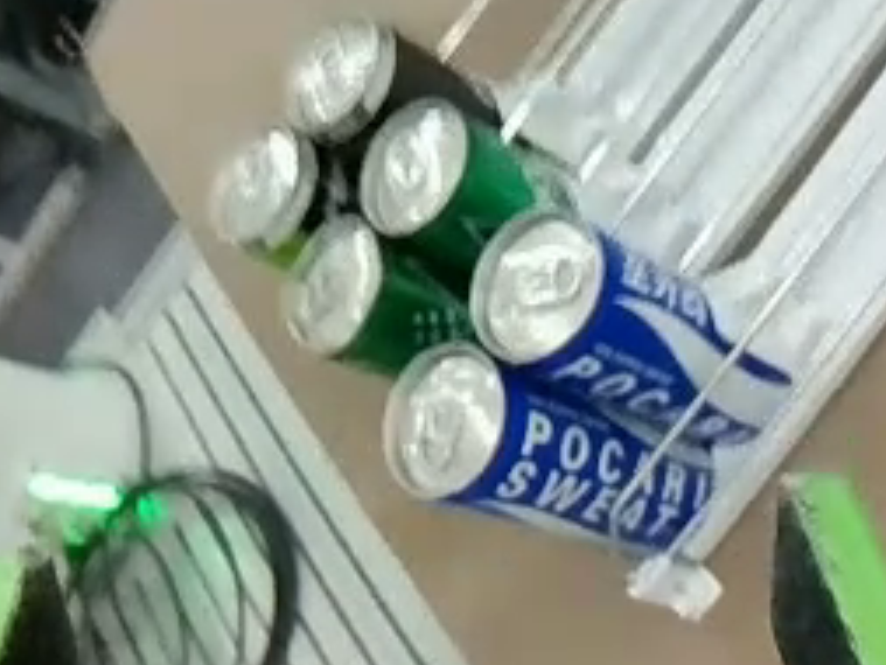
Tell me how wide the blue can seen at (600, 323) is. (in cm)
5.3
